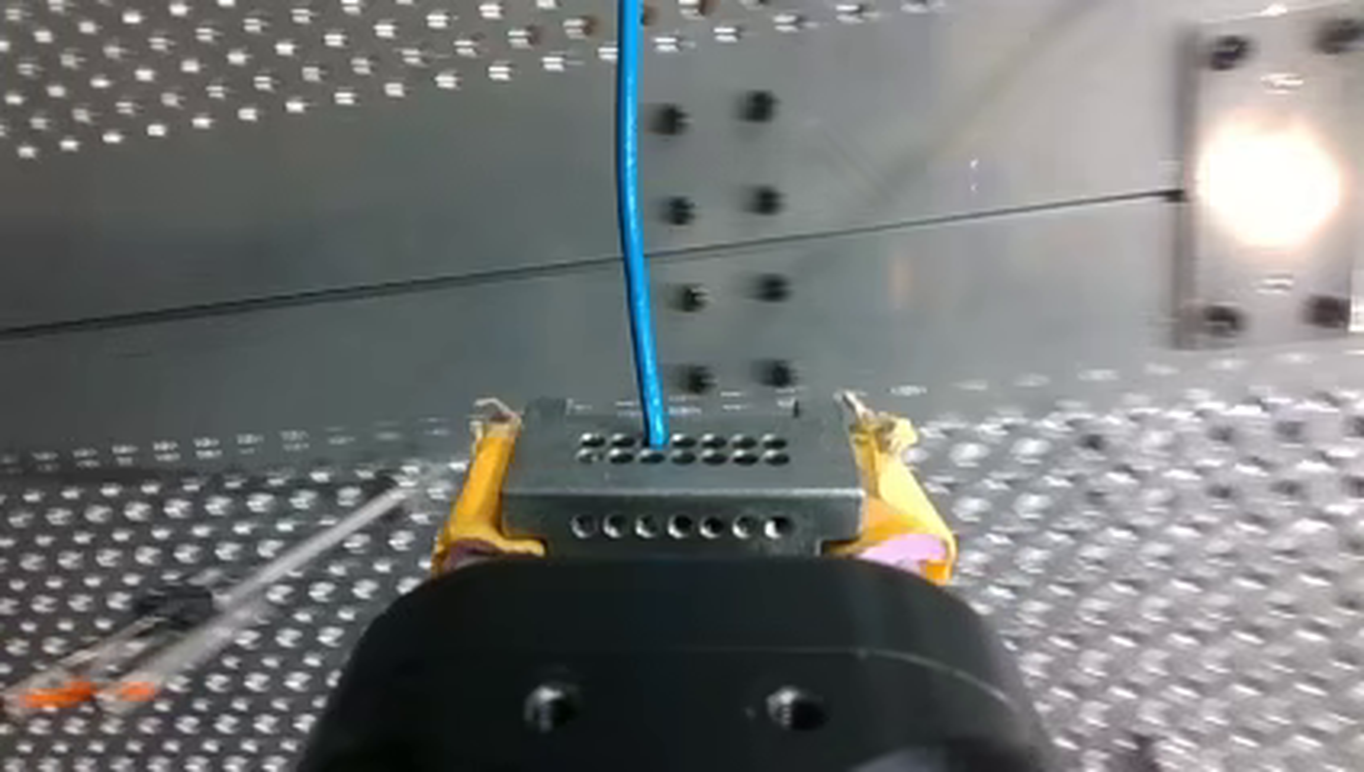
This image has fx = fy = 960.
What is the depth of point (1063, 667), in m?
0.348
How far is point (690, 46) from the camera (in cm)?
32.2
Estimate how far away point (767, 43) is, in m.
0.317
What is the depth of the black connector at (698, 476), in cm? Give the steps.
True span: about 4.1 cm
Endpoints: (505, 481), (856, 473)
Apparent span = sqrt((856 - 505)^2 + (481 - 473)^2) = 351 px
Depth = focal length * true span / apparent span = 960 * 4.1 / 351 = 11.2 cm
